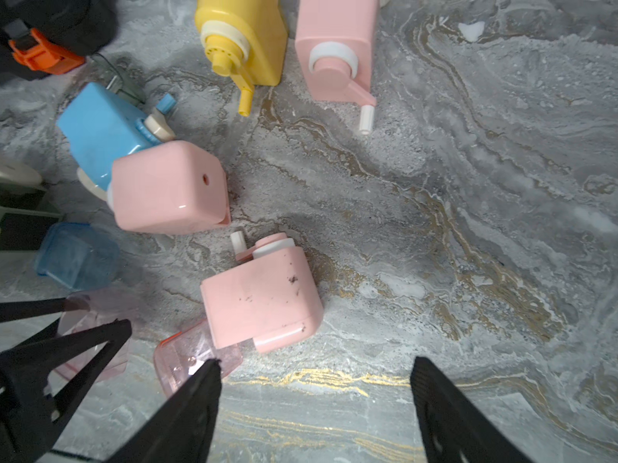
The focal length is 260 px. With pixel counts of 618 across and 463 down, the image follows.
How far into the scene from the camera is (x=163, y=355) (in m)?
0.24

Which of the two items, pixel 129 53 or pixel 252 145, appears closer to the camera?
pixel 252 145

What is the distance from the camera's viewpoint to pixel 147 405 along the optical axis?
0.26m

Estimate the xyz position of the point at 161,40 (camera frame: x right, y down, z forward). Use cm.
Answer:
(-16.3, -19.9, 29.1)

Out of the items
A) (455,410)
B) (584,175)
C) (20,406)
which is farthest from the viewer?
(584,175)

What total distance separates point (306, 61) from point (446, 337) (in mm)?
233

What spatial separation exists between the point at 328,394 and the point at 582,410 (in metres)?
0.20

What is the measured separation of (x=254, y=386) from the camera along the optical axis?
0.24m

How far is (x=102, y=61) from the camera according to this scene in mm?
304

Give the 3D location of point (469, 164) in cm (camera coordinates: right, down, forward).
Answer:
(14.0, -5.5, 22.0)

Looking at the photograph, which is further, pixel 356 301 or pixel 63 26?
pixel 63 26

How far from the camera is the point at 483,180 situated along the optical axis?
0.712ft

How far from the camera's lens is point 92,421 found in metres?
0.27

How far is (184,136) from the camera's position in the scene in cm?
27.6

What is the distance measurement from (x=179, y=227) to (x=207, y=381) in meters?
0.15

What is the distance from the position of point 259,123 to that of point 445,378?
9.80 inches

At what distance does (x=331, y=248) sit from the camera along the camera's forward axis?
237 millimetres

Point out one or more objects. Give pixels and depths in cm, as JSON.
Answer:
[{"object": "pink pencil sharpener", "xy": [260, 292], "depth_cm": 18.9}, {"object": "marble table", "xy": [521, 201], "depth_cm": 21.0}]
